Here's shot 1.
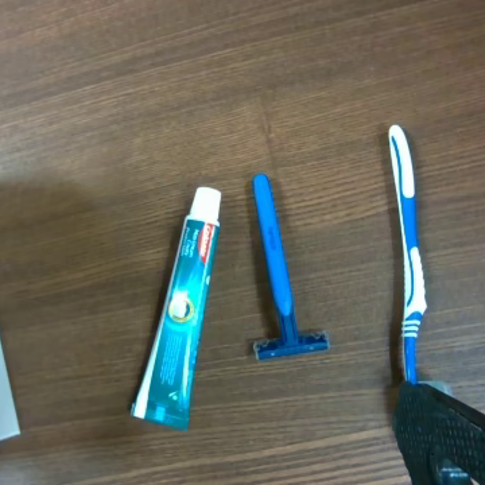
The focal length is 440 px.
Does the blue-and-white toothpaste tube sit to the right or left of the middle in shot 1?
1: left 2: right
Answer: 1
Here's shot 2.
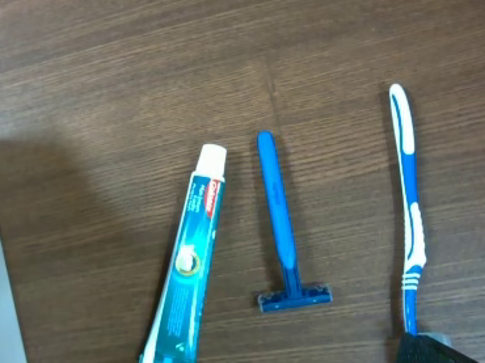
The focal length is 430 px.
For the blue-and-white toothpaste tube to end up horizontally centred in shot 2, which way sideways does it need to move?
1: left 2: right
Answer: 2
